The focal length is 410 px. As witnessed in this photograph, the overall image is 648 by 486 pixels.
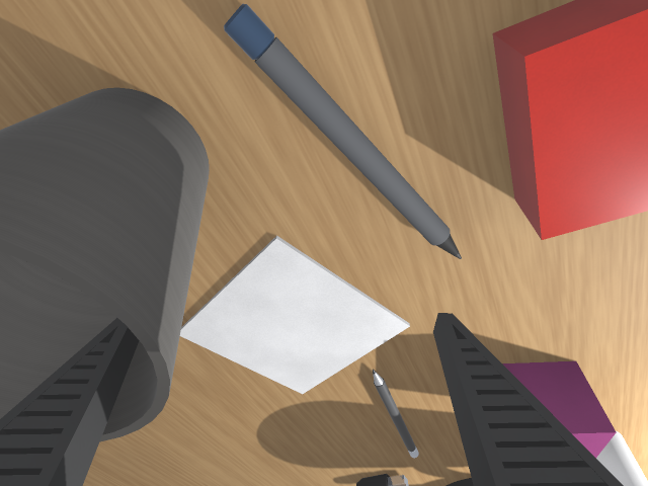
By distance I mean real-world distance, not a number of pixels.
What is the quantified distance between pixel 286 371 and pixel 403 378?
0.077 m

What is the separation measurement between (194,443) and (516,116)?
325 mm

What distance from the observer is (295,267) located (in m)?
0.203

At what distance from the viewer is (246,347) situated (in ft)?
0.801

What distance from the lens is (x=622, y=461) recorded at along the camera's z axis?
28.9 centimetres

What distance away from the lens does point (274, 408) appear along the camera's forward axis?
29.2 centimetres

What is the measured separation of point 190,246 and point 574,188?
13.2cm

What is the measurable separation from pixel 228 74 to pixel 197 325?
14.2 centimetres

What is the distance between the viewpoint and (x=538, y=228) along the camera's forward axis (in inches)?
6.19

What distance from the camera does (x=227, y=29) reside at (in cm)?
12.9

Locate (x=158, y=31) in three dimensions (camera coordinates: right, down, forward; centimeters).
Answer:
(-5.6, -7.2, 13.8)

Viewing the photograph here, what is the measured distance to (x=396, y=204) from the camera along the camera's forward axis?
170 millimetres

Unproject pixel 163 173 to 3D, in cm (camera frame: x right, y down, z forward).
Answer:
(-4.8, -2.1, 12.1)

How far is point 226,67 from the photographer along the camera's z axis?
145 millimetres

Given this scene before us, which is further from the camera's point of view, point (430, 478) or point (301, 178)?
point (430, 478)

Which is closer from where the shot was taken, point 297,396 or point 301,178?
point 301,178

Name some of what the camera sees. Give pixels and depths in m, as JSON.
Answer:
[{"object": "pen", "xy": [335, 124], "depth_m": 0.147}, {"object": "tile", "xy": [292, 319], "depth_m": 0.228}, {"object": "cube", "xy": [567, 400], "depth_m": 0.235}, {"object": "block", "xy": [577, 112], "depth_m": 0.126}, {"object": "cup", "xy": [102, 234], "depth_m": 0.087}]

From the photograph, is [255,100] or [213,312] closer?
[255,100]
